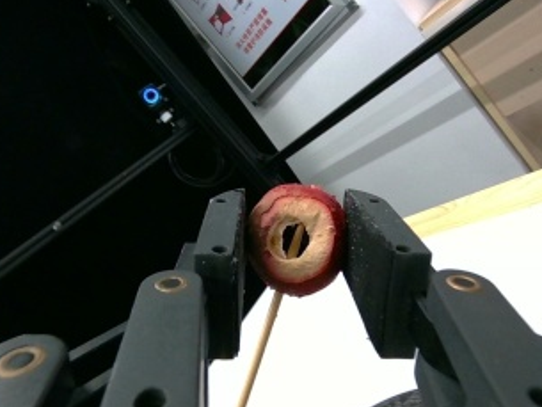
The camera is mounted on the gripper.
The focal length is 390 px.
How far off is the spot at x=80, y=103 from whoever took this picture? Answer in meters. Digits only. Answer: 1.465
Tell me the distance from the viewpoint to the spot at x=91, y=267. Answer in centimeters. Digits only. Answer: 133.7
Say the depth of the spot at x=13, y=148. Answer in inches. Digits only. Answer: 51.0
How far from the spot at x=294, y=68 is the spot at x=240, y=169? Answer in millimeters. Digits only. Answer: 496
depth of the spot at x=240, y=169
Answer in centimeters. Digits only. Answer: 167.6
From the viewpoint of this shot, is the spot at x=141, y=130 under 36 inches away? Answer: no
